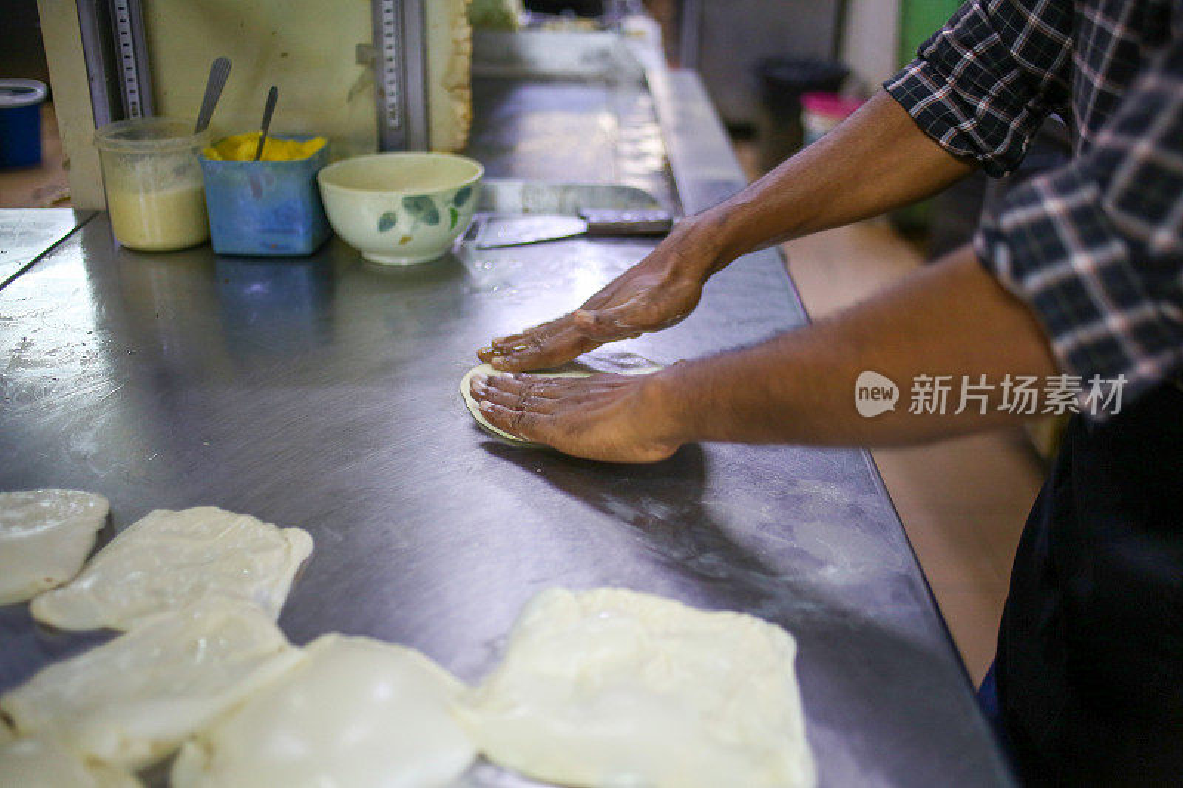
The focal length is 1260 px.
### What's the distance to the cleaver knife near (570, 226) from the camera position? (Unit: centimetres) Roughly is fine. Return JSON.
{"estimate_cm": 151}

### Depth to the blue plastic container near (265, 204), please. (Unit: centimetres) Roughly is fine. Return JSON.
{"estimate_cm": 137}

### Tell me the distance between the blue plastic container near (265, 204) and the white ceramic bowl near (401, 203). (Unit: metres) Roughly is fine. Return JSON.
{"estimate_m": 0.15}

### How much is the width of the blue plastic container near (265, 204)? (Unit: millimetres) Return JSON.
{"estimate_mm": 130}

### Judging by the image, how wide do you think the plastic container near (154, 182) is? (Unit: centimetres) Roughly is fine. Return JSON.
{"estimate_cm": 10}

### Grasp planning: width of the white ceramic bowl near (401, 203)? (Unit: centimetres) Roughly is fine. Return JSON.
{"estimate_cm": 16}

